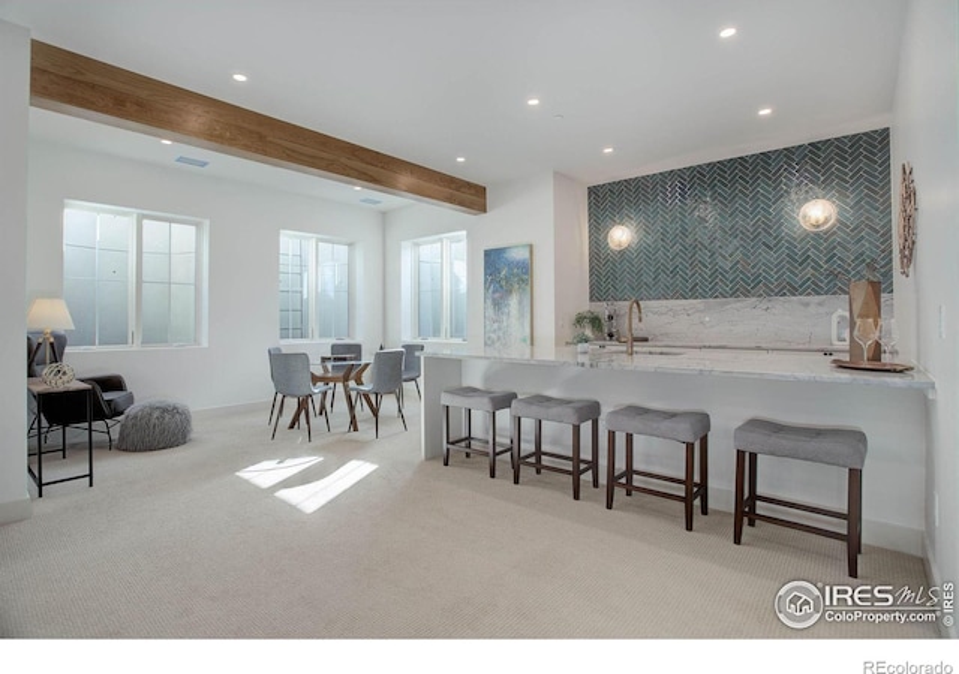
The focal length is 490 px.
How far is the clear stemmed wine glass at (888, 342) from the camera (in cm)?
305.3
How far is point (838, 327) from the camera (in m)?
4.492
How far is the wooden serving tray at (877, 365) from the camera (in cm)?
225.6
